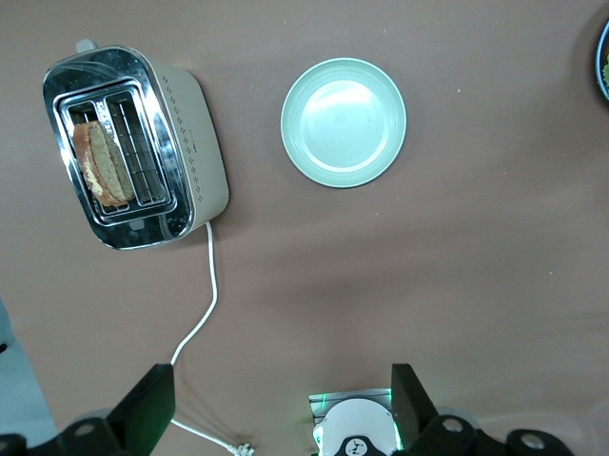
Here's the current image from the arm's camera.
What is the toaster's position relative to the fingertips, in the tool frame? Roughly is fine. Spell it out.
Left by two hundred fifteen millimetres, then up by one hundred forty-five millimetres, then forward by three hundred twenty-six millimetres

